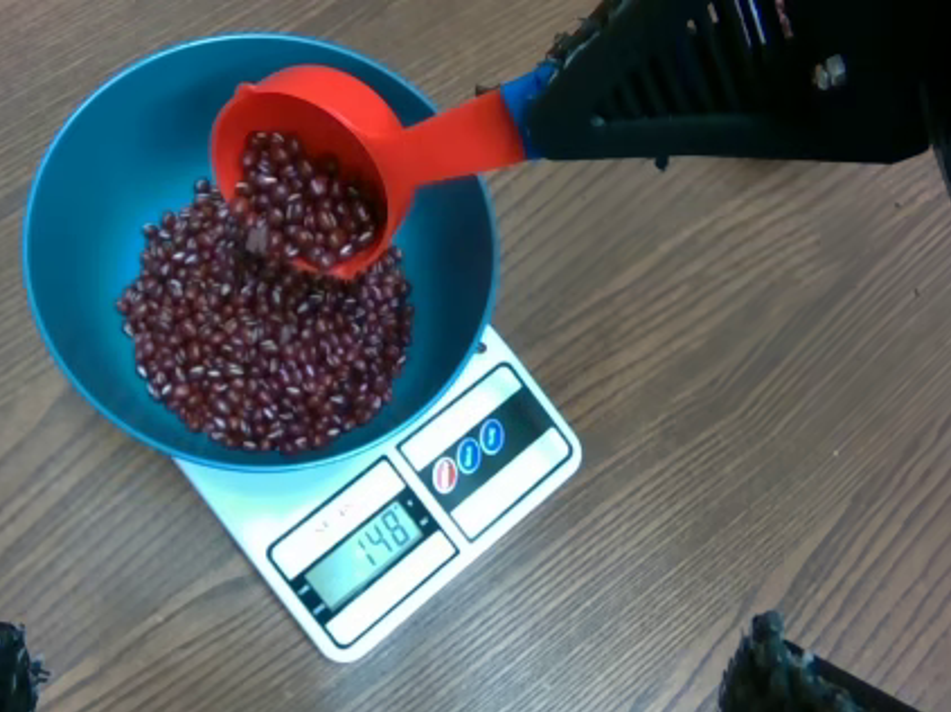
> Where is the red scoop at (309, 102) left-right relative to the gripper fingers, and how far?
0.9 inches to the left
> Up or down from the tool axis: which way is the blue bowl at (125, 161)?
Up
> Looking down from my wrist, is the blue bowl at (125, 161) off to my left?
Yes
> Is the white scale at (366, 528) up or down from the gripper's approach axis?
Down
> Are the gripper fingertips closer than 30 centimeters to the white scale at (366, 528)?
Yes
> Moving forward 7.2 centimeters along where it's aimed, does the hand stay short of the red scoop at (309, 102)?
Yes
